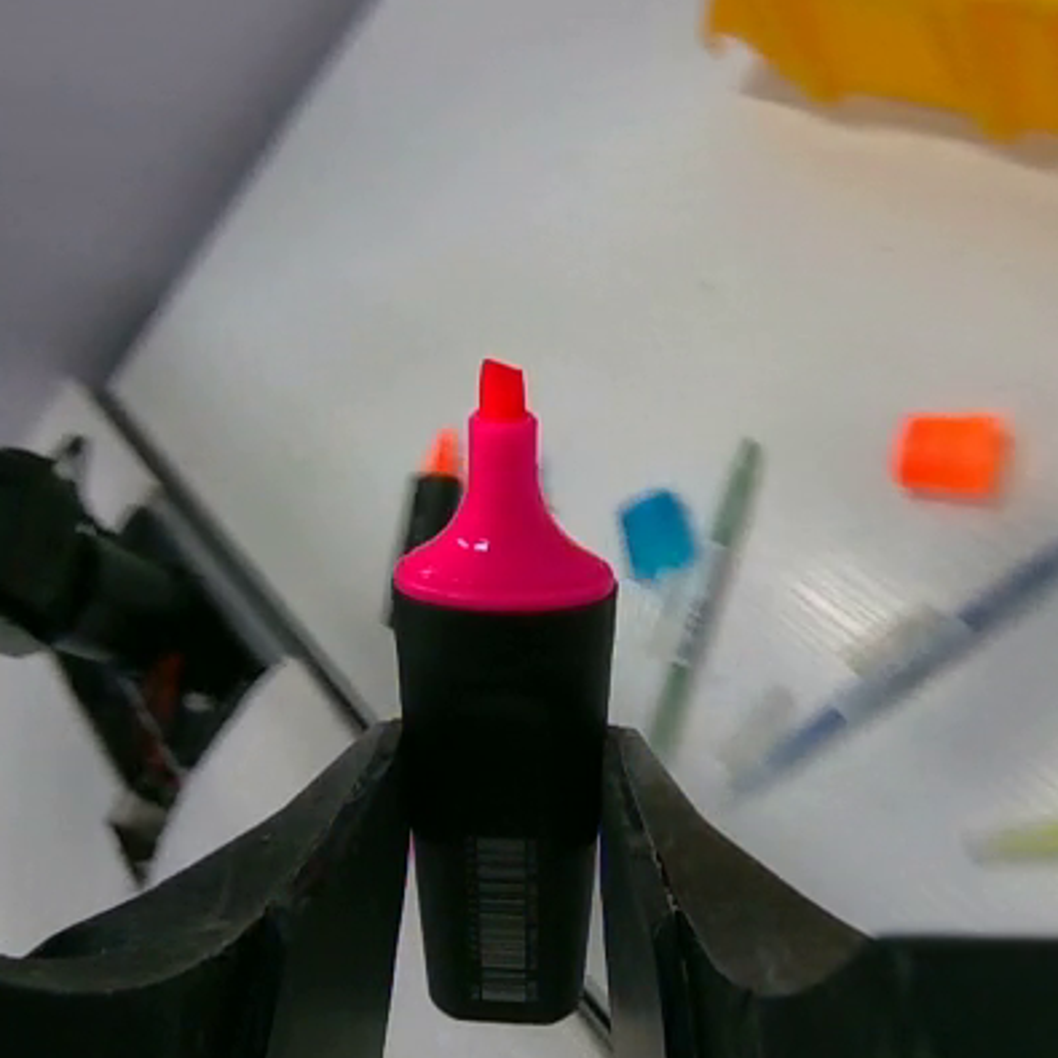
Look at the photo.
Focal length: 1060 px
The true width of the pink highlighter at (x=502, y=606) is 2.6 centimetres.
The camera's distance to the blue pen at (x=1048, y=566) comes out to 32.2 centimetres.
